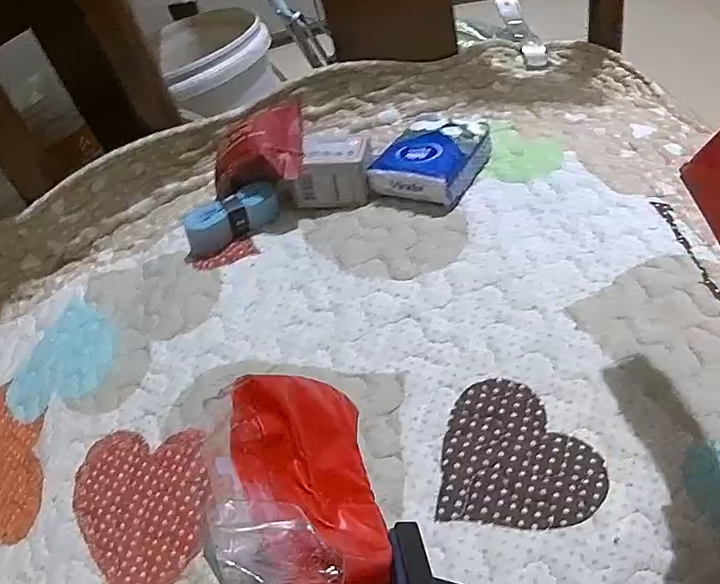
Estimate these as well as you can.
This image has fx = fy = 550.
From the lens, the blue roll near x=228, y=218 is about 32.9 centimeters away.
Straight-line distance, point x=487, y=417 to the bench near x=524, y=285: 7.9 centimeters.
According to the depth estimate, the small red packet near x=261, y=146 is 32.2 centimeters from the camera.
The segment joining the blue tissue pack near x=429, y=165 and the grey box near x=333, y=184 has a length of 5.9 centimeters.
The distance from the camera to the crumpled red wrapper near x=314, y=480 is 9.5 centimeters.
